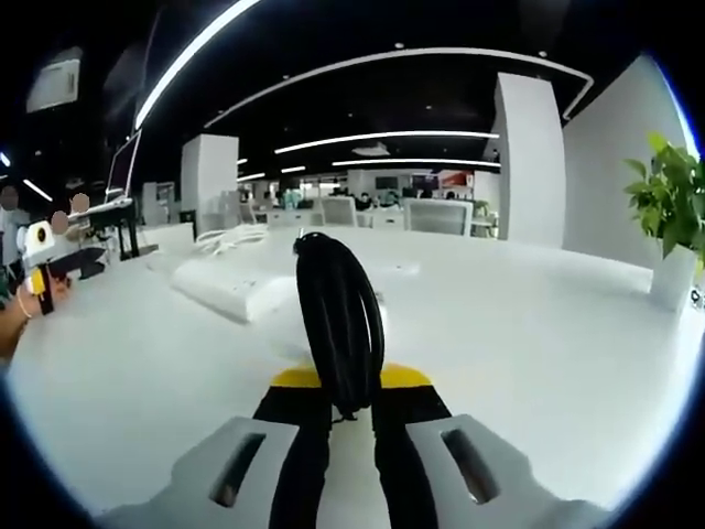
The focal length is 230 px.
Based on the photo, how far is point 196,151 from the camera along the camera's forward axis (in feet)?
11.658

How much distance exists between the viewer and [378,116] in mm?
3695

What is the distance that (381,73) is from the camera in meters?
2.345

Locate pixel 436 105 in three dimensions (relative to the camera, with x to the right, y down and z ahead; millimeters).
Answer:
(1415, -2619, 3013)

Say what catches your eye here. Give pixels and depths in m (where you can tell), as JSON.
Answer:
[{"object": "black coil", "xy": [339, 325], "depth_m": 0.088}, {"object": "plant", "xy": [669, 220]}, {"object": "power strip", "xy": [236, 297], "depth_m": 0.216}]

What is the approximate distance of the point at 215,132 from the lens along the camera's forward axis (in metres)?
3.845

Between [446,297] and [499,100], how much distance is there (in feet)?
9.937

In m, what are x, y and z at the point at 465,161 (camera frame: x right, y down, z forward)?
(2.621, -2.341, 4.519)

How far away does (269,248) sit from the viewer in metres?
0.557

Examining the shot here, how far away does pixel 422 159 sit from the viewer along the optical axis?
15.767 ft

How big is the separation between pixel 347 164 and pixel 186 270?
513.3 cm

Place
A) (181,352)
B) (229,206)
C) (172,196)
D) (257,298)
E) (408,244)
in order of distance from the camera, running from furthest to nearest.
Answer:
(172,196) → (229,206) → (408,244) → (257,298) → (181,352)

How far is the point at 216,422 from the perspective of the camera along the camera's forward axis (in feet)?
0.331

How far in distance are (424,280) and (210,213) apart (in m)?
4.733

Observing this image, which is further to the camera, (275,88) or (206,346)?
(275,88)

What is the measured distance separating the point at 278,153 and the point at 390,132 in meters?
2.606

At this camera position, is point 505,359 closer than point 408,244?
Yes

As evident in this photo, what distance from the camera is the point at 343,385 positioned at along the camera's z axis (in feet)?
0.269
